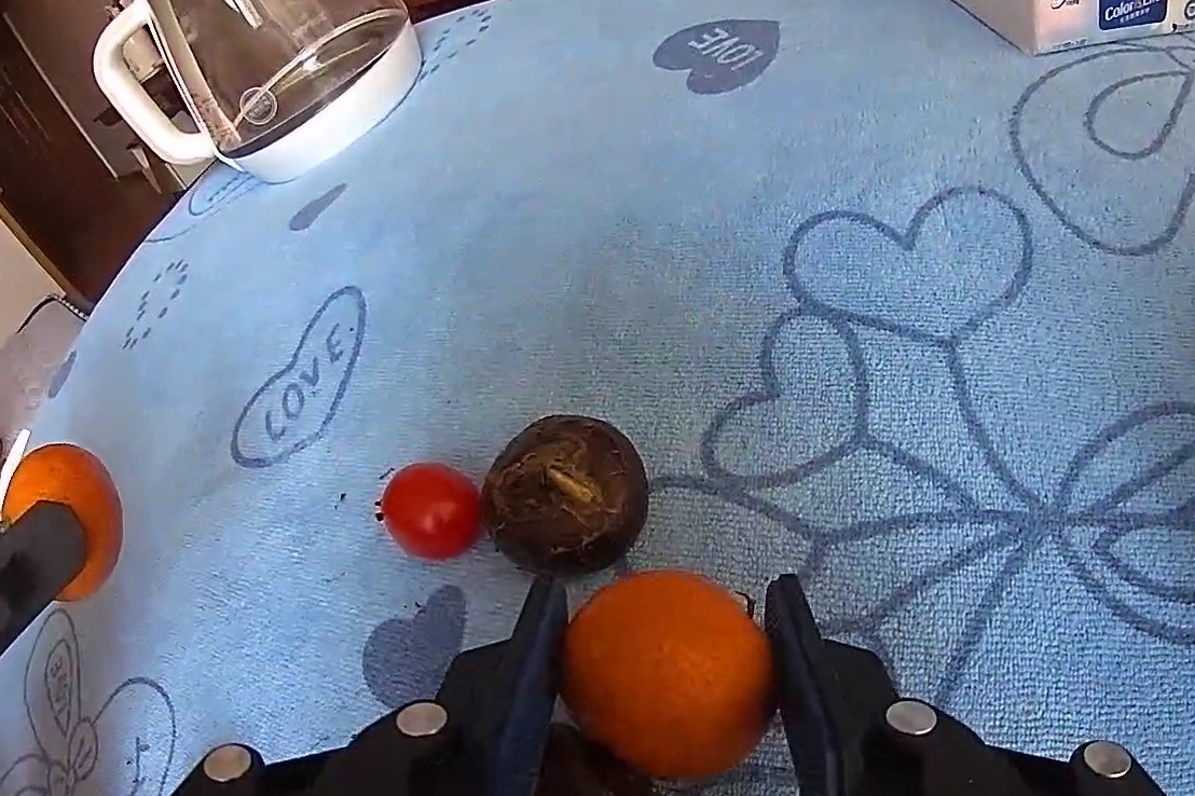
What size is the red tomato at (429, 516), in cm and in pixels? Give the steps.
Physical span: about 2.5 cm
Edge pixels: (429, 463), (429, 559)
Apparent span = 559 - 463 = 96 px
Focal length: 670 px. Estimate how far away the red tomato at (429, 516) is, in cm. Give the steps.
Distance from the camera = focal length * physical span / apparent span = 670 * 2.5 / 96 = 17.4 cm
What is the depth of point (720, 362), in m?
0.182
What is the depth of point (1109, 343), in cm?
15.0
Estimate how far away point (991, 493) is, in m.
0.141
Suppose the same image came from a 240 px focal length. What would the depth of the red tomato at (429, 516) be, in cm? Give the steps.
Distance from the camera = focal length * physical span / apparent span = 240 * 2.5 / 96 = 6.2 cm
